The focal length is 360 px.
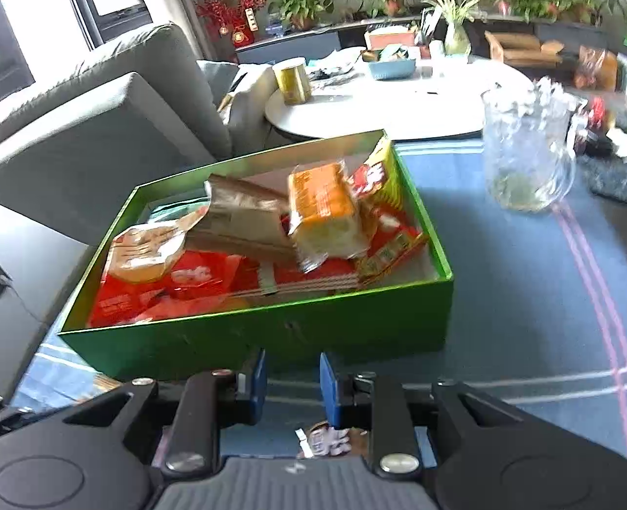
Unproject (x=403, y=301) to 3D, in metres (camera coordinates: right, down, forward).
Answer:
(0.049, 0.024, 0.191)

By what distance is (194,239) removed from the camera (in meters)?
0.228

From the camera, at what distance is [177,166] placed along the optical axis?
0.626 m

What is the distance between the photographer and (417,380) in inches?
8.38

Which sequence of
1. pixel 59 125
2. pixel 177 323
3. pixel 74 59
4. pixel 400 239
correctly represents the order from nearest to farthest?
pixel 177 323, pixel 400 239, pixel 59 125, pixel 74 59

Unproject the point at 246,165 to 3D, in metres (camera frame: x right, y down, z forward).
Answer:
(-0.066, -0.090, 0.350)

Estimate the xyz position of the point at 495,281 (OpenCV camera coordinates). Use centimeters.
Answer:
(14.0, 1.9, 25.5)

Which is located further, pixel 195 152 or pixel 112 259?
pixel 195 152

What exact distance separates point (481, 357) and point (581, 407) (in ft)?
0.260

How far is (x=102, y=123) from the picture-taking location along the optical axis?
1.558 ft

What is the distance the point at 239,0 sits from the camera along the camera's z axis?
74.68 inches

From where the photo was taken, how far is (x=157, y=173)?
2.066ft

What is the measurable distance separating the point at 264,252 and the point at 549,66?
2.271m

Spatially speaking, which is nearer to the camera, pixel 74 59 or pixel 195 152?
pixel 195 152

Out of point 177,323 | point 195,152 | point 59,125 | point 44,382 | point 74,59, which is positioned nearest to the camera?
point 177,323

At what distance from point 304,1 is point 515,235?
7.139 feet

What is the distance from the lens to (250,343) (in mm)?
214

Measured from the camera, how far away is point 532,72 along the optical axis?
1648 millimetres

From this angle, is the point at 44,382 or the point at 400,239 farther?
the point at 44,382

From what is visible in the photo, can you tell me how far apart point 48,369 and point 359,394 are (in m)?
0.343

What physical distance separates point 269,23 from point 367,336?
241.4cm

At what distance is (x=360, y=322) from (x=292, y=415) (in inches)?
2.97

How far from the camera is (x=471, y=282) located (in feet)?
0.852
